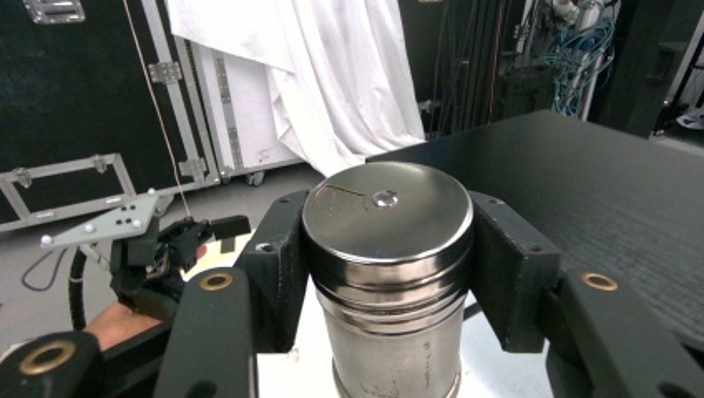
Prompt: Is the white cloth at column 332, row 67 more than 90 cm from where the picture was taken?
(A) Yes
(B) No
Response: A

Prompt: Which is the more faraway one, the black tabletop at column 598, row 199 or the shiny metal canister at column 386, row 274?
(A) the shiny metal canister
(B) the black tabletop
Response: B

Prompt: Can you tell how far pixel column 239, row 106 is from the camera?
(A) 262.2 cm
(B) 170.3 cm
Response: B

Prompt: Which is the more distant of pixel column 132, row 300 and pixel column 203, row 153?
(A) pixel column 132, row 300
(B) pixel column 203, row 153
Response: B

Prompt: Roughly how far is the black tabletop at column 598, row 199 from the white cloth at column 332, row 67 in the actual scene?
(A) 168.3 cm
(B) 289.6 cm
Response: A

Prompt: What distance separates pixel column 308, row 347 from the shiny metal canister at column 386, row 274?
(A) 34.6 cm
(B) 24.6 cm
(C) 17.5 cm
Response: A

